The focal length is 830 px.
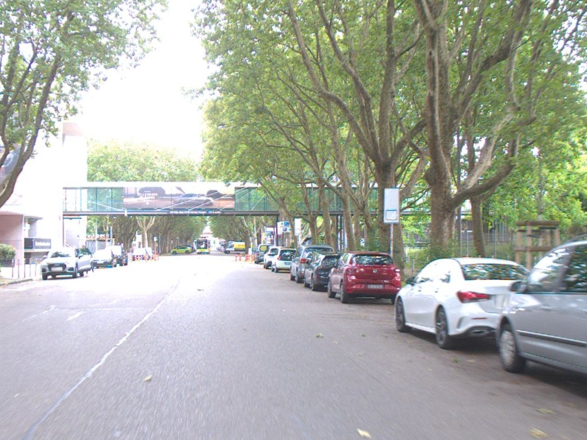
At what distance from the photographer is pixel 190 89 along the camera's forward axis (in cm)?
4263

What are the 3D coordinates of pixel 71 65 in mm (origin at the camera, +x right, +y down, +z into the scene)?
(-11255, -7459, 41692)

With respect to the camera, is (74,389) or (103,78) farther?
(103,78)

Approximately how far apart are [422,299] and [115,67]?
29.5 meters

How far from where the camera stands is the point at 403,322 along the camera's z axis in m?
16.4

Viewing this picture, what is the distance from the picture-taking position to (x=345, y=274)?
2479cm

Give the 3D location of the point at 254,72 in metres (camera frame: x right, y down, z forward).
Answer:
(-1.97, -7.05, 41.84)

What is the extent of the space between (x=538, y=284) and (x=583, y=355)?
5.69ft

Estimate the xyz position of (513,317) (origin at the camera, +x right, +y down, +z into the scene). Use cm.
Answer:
(284, 120, 1092)

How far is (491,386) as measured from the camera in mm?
9848

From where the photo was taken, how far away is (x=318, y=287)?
31.3 m

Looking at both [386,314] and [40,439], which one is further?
[386,314]

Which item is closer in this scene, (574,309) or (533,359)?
(574,309)

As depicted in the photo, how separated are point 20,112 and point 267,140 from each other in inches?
708

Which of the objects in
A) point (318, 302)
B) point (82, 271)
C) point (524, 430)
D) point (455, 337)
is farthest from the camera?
point (82, 271)

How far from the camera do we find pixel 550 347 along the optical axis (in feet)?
32.9

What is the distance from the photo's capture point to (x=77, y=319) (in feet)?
58.6

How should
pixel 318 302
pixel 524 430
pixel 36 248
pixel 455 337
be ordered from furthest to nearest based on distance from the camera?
pixel 36 248
pixel 318 302
pixel 455 337
pixel 524 430

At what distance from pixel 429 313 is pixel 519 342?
373 cm

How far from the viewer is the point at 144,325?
16374 millimetres

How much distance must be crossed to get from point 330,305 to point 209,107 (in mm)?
30085

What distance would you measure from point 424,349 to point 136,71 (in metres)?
32.9

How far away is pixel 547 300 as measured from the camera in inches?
410
